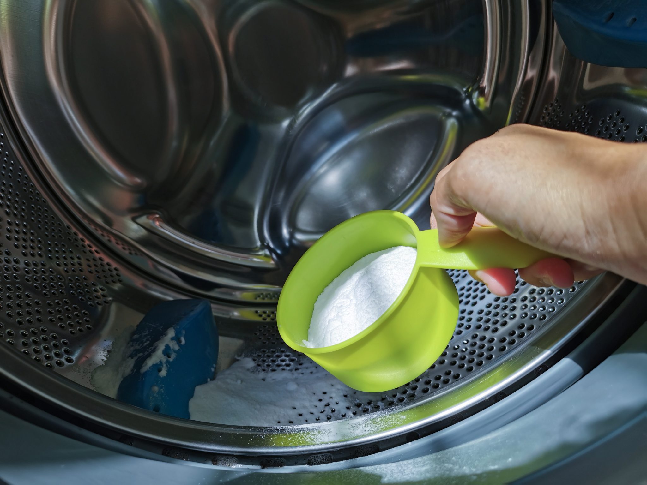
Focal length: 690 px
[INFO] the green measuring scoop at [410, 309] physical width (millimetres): 83
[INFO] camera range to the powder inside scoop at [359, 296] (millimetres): 355
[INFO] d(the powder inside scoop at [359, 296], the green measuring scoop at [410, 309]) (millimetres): 41
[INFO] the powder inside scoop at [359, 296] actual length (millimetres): 75
